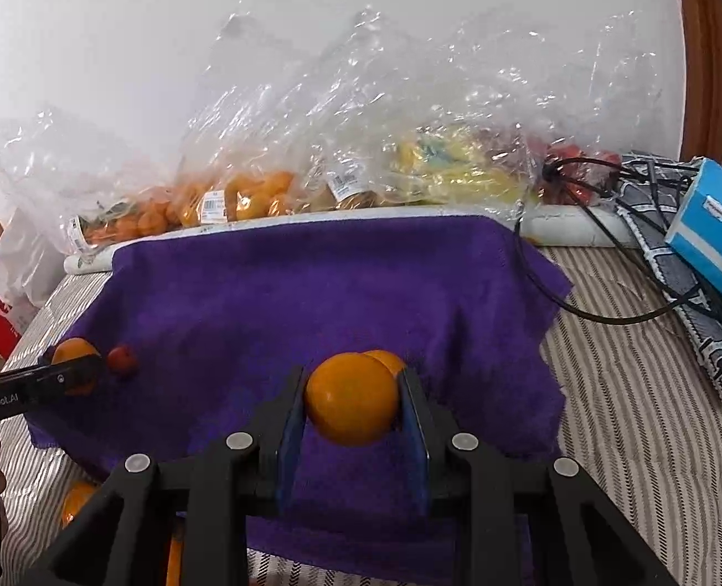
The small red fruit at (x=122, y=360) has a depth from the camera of 201 mm.
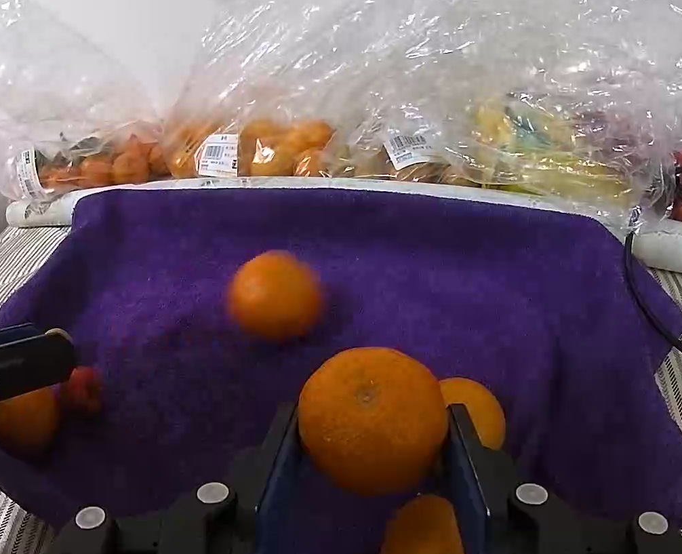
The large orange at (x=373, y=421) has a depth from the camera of 96 mm.
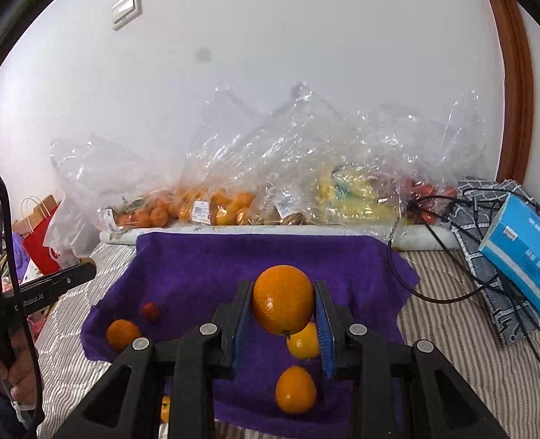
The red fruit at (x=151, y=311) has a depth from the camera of 231 mm.
